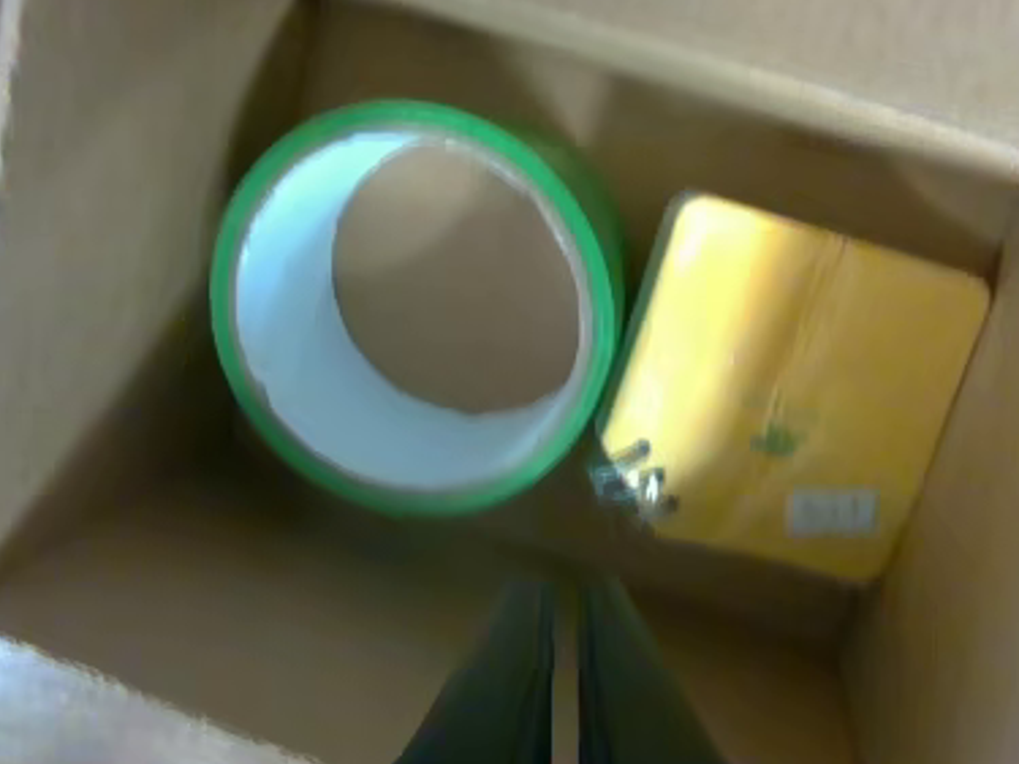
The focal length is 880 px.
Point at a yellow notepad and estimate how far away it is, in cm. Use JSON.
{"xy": [802, 341], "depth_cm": 20.4}
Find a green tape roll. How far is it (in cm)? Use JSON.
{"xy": [422, 460], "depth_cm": 20.9}
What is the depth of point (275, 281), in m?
0.209
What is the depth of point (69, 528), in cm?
19.2
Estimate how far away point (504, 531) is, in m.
0.247
